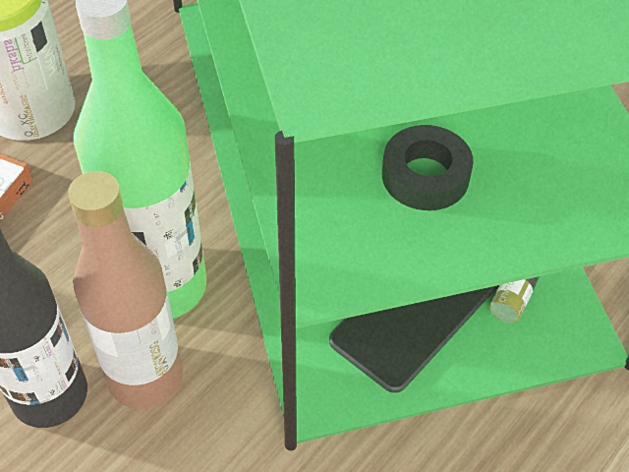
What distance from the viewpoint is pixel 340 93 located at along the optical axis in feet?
1.498

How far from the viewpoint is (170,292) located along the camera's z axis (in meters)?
0.752

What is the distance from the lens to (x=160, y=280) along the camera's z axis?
2.089ft

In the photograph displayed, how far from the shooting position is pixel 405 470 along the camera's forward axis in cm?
70.6

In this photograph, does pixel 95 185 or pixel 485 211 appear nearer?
pixel 95 185

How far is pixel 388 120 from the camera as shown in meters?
0.449

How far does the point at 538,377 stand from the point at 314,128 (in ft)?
1.270

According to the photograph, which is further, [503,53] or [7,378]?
[7,378]

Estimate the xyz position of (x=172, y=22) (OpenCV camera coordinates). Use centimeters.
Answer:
(-14.9, -22.4, 99.6)

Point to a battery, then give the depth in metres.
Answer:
(512, 299), 0.760 metres

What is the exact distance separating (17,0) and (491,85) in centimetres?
48.5

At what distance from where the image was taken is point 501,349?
762 millimetres

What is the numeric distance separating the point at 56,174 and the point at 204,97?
16.1cm

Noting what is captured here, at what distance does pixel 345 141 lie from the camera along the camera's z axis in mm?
666

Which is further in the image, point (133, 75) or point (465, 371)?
point (465, 371)

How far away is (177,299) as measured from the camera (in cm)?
76.3

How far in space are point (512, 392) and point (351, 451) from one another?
0.137 m

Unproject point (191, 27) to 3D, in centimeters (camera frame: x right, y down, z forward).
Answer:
(-12.8, -21.7, 98.4)
